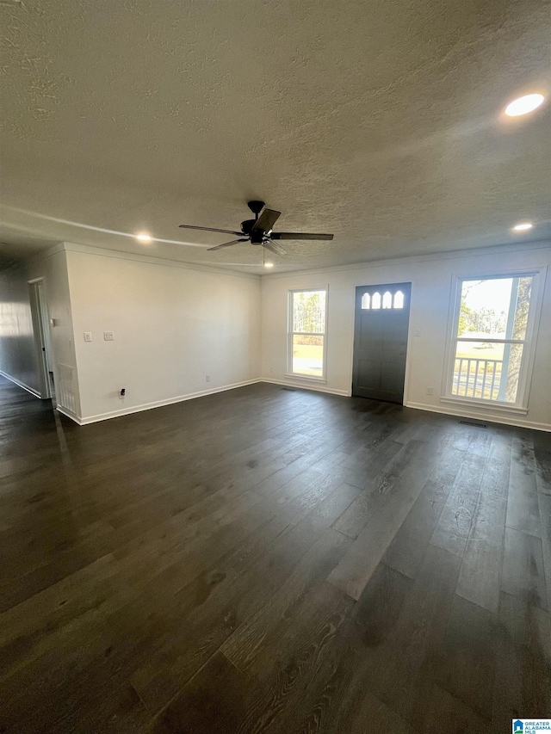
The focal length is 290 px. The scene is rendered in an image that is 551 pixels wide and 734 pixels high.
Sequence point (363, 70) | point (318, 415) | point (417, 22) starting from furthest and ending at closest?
point (318, 415) > point (363, 70) > point (417, 22)

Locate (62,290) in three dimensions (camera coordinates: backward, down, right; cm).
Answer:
(-400, -107, -297)

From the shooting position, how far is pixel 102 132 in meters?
1.57

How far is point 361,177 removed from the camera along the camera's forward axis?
82.0 inches

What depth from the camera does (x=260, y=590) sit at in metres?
1.58

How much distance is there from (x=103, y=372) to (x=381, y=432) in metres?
4.04

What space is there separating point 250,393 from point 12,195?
4.26m

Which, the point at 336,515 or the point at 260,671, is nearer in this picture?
the point at 260,671

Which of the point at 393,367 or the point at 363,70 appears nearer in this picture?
the point at 363,70

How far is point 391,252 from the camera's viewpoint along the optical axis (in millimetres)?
4410

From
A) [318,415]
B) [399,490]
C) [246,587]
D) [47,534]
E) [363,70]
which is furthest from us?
[318,415]

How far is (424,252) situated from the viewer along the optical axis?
14.5ft

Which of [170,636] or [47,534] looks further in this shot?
[47,534]

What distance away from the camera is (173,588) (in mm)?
1590

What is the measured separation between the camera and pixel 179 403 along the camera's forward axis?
5125 mm

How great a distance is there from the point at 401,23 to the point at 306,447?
318 cm

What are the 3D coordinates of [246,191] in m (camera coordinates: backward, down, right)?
(-2.31, -1.42, -0.23)

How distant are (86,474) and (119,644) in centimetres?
181

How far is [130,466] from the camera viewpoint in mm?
2881

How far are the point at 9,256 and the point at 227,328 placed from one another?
12.4 ft

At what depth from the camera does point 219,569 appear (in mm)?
1715

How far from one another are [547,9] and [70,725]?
3.00 meters

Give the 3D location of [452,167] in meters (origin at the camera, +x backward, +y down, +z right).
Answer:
(-1.96, -1.37, 1.21)
